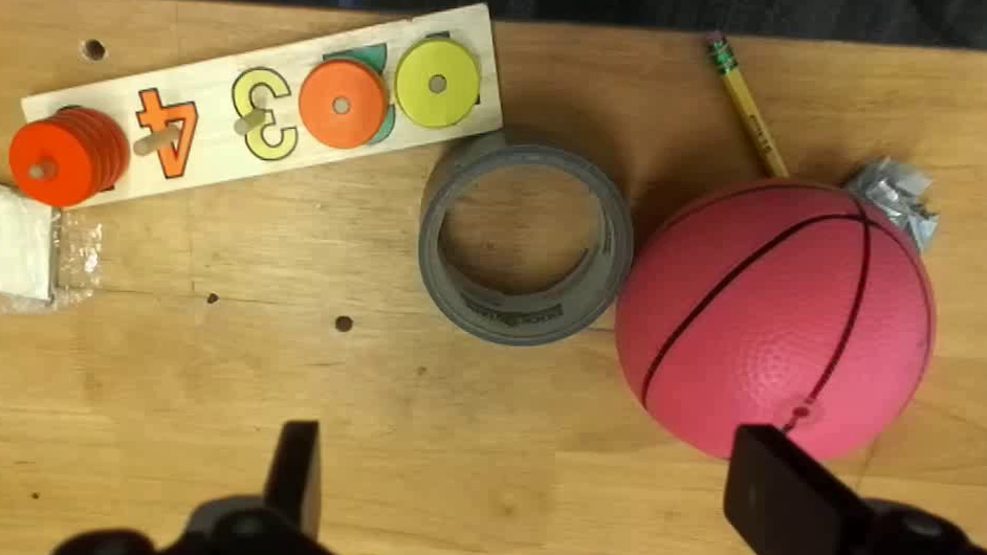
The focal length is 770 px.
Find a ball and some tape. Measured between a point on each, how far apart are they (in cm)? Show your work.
Ball: pixel (777, 294), depth ~ 27.2 cm
Tape: pixel (540, 317), depth ~ 35.9 cm
Gap in the image plane ~ 6.6 cm
Depth gap = 35.9 - 27.2 = 8.7 cm
Straight-line distance = sqrt(gap in the image plane**2 + depth gap**2) = sqrt(6.6**2 + 8.7**2) = 10.9 cm
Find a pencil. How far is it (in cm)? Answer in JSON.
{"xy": [721, 53], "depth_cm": 32.9}
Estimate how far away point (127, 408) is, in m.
0.44
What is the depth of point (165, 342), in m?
0.42
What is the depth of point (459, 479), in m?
0.44
